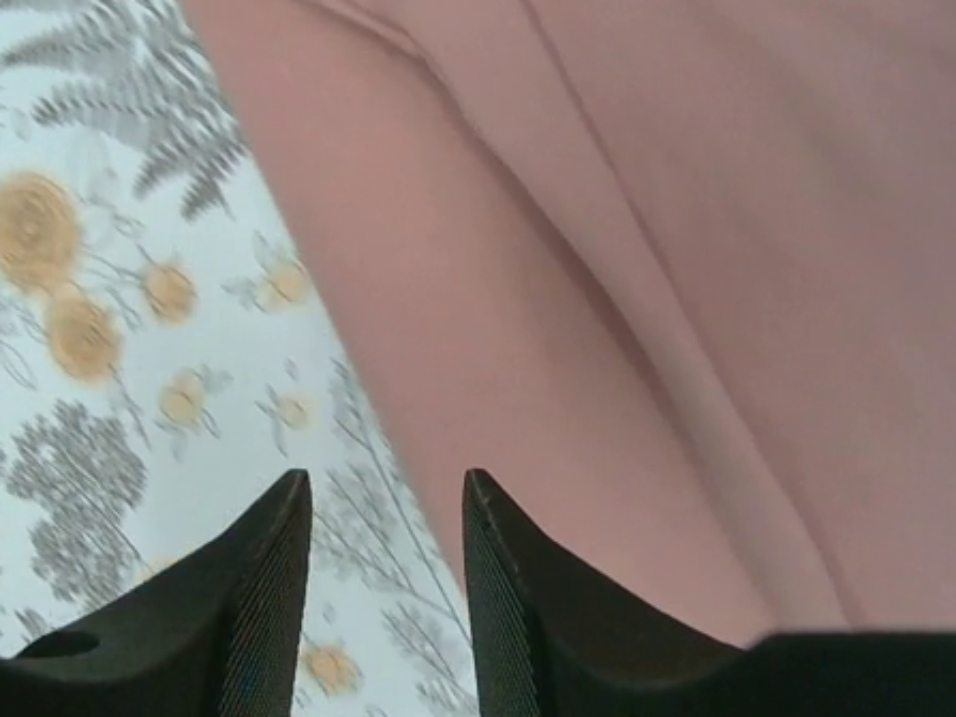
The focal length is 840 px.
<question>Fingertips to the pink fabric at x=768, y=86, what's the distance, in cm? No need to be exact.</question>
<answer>About 15cm</answer>
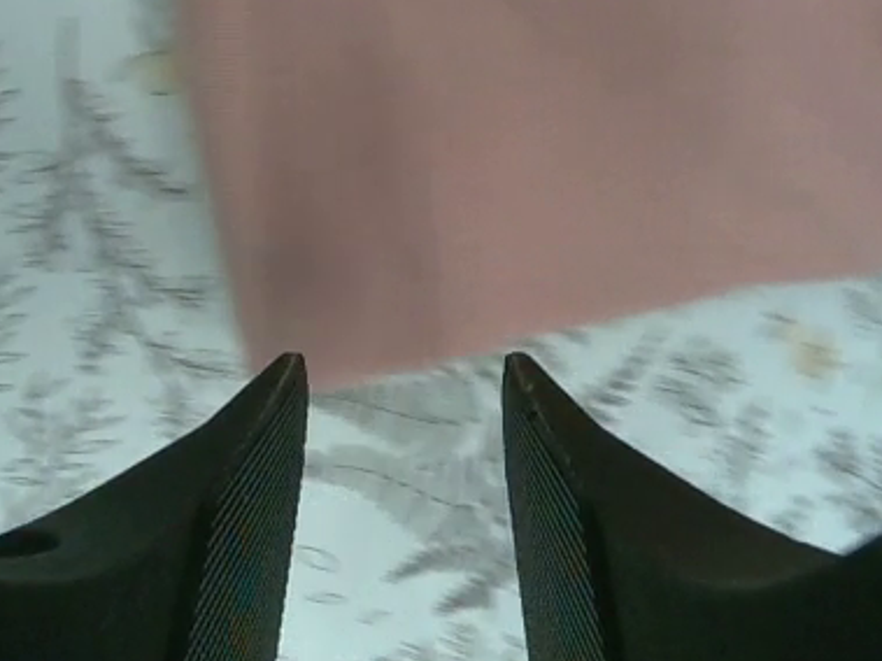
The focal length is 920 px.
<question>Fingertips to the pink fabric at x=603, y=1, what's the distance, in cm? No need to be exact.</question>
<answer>About 10cm</answer>
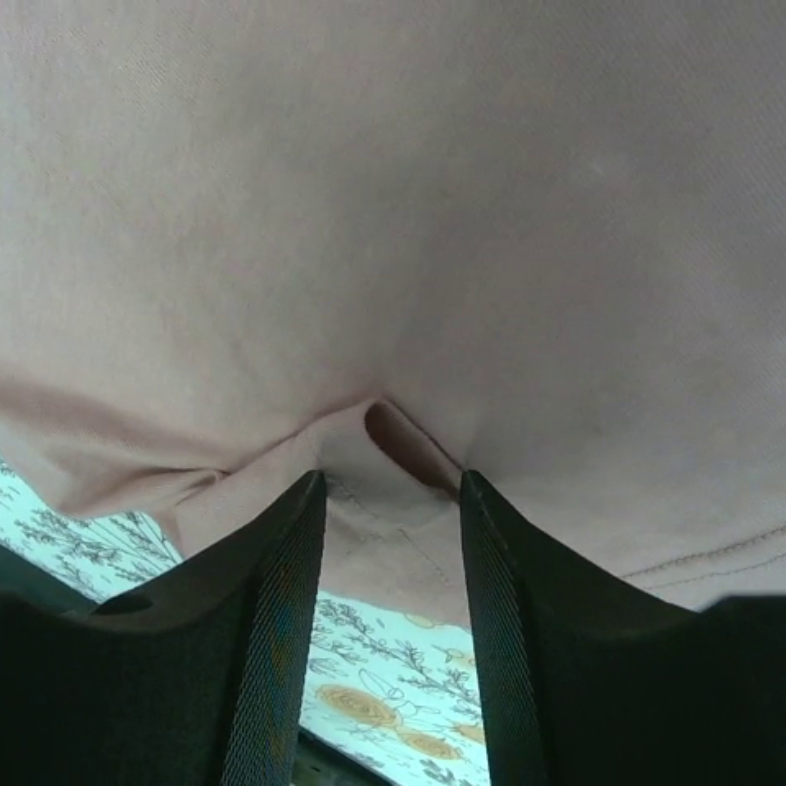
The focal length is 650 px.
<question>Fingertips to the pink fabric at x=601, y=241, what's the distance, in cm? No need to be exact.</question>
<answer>About 7cm</answer>
